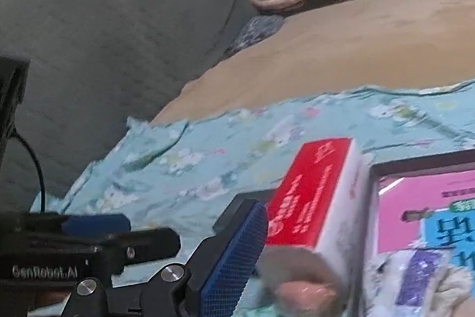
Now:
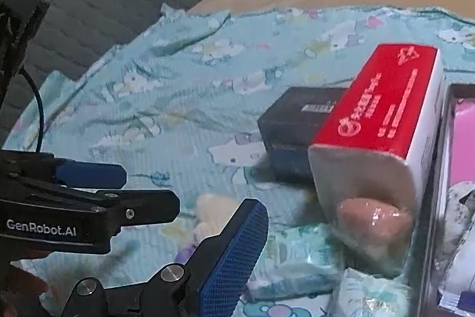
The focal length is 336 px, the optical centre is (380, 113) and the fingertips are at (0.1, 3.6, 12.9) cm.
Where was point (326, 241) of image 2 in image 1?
out of view
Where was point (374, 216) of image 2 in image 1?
[302, 295]
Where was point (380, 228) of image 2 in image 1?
[309, 303]
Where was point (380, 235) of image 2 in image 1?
[309, 309]
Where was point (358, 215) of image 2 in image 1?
[291, 295]
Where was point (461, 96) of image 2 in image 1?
[384, 174]
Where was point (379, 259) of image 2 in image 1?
out of view
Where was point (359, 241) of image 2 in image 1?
[295, 315]
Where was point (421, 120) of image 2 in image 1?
[333, 210]
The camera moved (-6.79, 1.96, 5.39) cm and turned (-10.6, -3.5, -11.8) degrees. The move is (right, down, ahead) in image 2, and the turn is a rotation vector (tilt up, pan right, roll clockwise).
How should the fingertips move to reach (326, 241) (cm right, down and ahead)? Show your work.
Same point in image 1: out of view, so can't triangulate
Depth by eye: about 23.3 cm
Right of the camera: about -4.0 cm
Down from the camera: about 9.4 cm
Offset = (right, down, depth) - fingertips = (-4.0, 9.4, 23.3) - (0.1, 3.6, 12.9) = (-4.1, 5.8, 10.4) cm
Between the fingers? no
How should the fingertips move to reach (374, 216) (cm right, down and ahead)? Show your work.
Same point in image 1: (302, 295)
Lens distortion: too large to triangulate
Depth by eye: about 20.9 cm
Right of the camera: about -0.4 cm
Down from the camera: about 6.6 cm
Offset = (right, down, depth) - fingertips = (-0.4, 6.6, 20.9) - (0.1, 3.6, 12.9) = (-0.5, 3.0, 8.0) cm
Between the fingers? no
